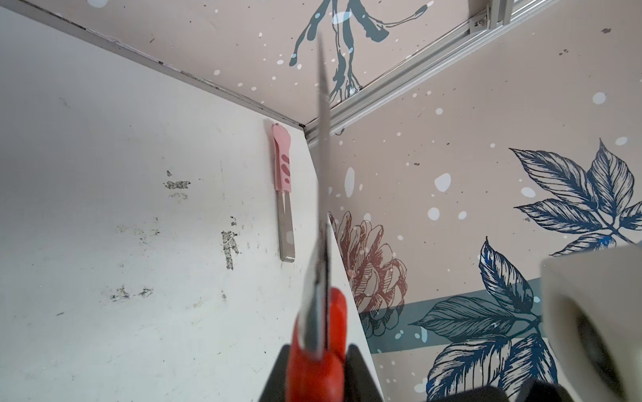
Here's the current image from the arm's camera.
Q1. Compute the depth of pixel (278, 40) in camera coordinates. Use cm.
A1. 41.8cm

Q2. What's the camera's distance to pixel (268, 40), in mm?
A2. 411mm

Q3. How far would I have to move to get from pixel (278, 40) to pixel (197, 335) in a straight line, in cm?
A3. 39.2cm

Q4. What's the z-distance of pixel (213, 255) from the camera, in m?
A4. 0.312m

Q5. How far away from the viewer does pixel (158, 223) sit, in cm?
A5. 27.1cm

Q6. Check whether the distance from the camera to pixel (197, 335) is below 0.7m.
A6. Yep

